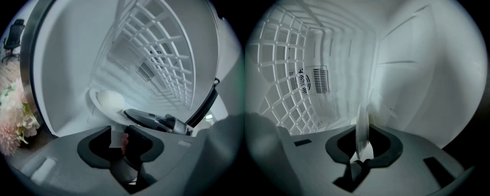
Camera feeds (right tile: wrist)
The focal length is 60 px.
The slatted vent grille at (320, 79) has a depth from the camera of 16.1 centimetres.
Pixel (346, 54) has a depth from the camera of 14.3 centimetres.
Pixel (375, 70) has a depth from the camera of 15.3 centimetres.
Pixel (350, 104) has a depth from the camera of 22.3 centimetres.
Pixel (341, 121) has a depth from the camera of 24.2 centimetres.
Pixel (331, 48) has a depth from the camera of 12.4 centimetres.
